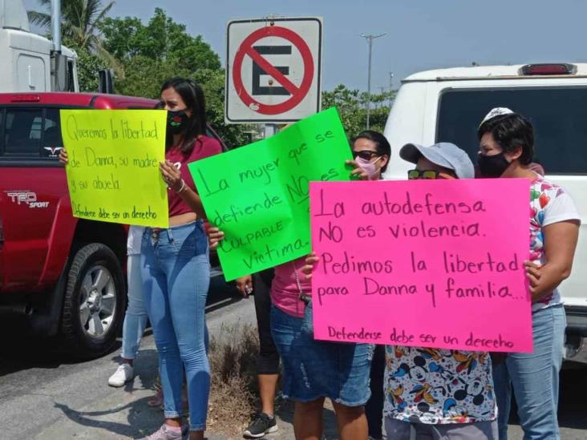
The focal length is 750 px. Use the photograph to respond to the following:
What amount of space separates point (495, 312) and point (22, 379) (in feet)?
13.3

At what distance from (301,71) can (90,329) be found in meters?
2.71

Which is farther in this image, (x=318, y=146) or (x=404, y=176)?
(x=404, y=176)

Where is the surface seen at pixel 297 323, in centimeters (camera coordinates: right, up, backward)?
(2, -44, -321)

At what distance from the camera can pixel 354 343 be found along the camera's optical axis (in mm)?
3172

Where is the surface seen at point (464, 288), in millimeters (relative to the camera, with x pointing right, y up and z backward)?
(604, -240, -2660)

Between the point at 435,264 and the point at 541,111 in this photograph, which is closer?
the point at 435,264

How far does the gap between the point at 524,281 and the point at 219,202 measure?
52.6 inches

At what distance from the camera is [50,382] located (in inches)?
215

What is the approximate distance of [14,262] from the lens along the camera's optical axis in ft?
16.8

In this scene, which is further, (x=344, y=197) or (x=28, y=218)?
(x=28, y=218)

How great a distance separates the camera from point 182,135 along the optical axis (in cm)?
380

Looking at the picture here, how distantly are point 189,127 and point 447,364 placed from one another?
1810 millimetres

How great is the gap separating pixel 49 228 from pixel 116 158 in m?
1.83

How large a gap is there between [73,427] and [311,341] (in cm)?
203

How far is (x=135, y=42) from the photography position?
51.4m

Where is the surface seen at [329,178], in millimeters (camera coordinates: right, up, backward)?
(147, 172, -3111)

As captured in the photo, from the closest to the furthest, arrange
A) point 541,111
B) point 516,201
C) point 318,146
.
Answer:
1. point 516,201
2. point 318,146
3. point 541,111

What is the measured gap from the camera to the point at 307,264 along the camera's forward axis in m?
2.95

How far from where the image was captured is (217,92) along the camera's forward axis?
87.8 ft

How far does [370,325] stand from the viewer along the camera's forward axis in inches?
110

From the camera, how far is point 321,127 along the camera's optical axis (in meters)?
3.10

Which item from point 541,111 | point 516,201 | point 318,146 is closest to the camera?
point 516,201
